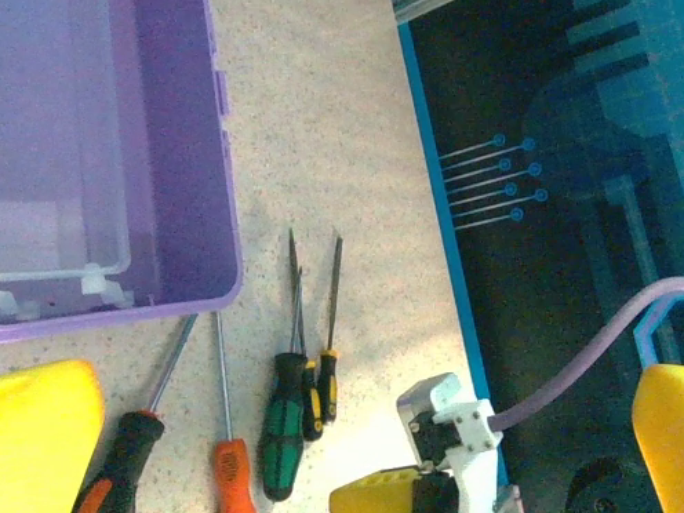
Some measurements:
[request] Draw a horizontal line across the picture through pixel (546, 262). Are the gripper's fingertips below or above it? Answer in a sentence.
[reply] In the picture, the gripper's fingertips are below pixel (546, 262).
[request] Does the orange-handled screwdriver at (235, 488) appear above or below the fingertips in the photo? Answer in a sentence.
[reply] In the photo, the orange-handled screwdriver at (235, 488) is below the fingertips.
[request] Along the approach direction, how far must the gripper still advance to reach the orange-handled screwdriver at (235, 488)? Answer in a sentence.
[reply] Projected onto the approach axis, the distance from the fingertips to the orange-handled screwdriver at (235, 488) comes to 5.8 inches.
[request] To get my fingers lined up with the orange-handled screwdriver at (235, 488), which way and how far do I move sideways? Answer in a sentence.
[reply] To line the gripper up with the orange-handled screwdriver at (235, 488), it needs to move 3.3 inches to the left.
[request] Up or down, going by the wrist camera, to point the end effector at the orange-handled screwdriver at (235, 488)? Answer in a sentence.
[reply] From the wrist cam's viewpoint, getting the tool on the orange-handled screwdriver at (235, 488) means going down.
